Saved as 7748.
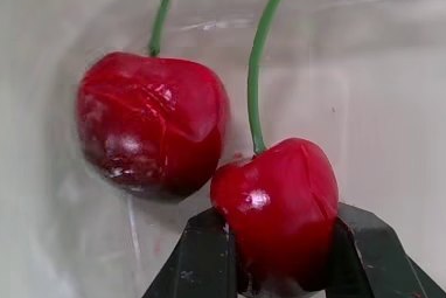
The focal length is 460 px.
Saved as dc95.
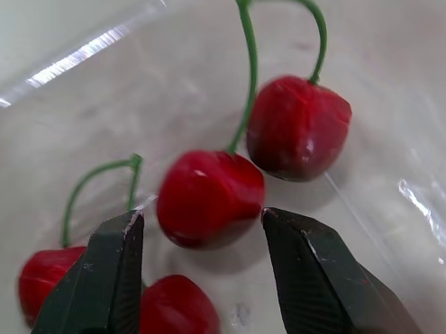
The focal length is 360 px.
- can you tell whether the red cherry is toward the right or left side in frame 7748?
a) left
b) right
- a)
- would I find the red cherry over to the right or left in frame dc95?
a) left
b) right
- b)
